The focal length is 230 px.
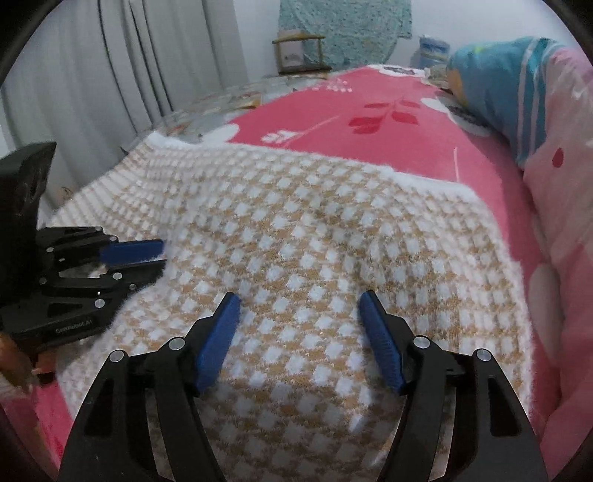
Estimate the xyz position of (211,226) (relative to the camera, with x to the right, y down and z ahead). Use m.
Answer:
(-0.057, -0.019, 0.139)

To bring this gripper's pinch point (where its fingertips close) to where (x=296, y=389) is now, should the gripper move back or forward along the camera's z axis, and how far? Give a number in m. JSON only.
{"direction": "back", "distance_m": 0.032}

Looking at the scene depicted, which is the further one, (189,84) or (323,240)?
(189,84)

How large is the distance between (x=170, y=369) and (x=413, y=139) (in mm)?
336

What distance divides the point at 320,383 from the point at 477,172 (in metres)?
0.280

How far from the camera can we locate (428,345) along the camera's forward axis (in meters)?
0.071

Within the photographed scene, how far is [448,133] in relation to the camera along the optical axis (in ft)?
0.843

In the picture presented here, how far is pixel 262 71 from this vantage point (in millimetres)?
1757

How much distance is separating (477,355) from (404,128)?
321 millimetres

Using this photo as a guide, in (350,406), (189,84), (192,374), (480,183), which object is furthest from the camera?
(189,84)

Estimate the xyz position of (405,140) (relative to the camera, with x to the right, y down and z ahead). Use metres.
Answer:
(0.138, -0.153, 0.252)

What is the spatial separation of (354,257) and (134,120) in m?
2.043

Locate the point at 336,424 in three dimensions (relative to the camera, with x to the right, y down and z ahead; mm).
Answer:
(17, 78, 85)

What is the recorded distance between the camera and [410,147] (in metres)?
0.240

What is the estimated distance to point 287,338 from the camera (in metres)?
0.112

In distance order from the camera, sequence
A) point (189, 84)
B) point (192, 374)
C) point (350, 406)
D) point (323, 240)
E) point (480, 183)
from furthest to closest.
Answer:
1. point (189, 84)
2. point (480, 183)
3. point (323, 240)
4. point (350, 406)
5. point (192, 374)

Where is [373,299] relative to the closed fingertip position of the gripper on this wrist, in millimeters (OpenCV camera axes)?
(33, -16, -27)

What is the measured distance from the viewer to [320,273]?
11.6cm

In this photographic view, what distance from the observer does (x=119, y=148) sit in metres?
1.223

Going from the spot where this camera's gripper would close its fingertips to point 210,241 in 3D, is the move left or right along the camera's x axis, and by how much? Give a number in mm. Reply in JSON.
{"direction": "left", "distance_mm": 58}

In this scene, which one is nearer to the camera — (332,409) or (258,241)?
(332,409)

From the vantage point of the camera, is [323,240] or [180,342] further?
[323,240]

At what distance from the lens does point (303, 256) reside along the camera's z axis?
0.120 metres

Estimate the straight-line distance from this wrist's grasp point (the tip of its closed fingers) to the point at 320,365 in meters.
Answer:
0.032

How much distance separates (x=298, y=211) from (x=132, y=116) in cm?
200.4

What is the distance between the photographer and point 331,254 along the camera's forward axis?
12.1cm

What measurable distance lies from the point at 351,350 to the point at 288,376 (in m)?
0.034
